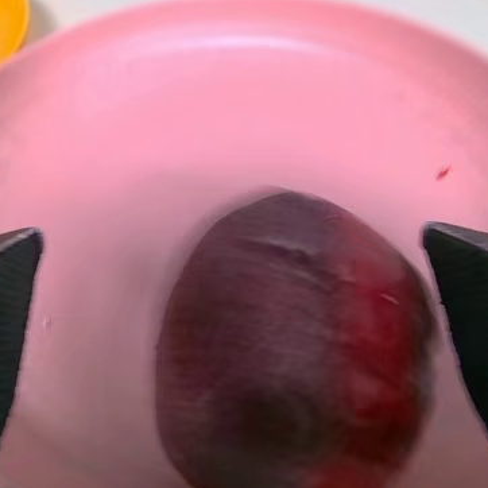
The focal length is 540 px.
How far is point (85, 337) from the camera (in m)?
0.134
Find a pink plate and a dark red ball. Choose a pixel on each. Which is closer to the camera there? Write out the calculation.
Pink plate: at (89, 108), depth: about 19.8 cm
Dark red ball: at (299, 355), depth: about 8.7 cm
Compare the depths: 8.7 < 19.8
Closer to the camera: dark red ball
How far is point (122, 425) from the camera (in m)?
0.117
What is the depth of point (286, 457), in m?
0.085
